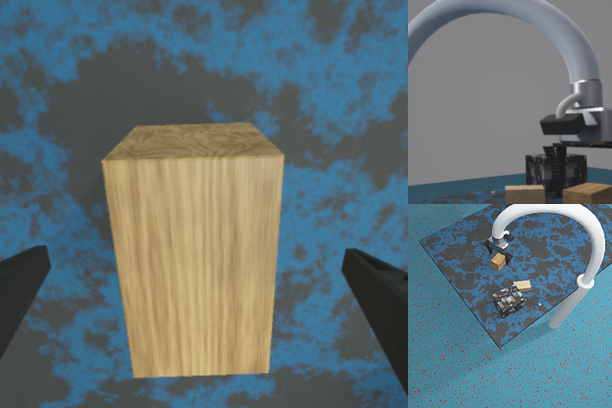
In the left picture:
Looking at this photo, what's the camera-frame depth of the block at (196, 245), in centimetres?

9.9cm

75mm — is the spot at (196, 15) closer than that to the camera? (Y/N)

N

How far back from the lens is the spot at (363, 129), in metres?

0.151m

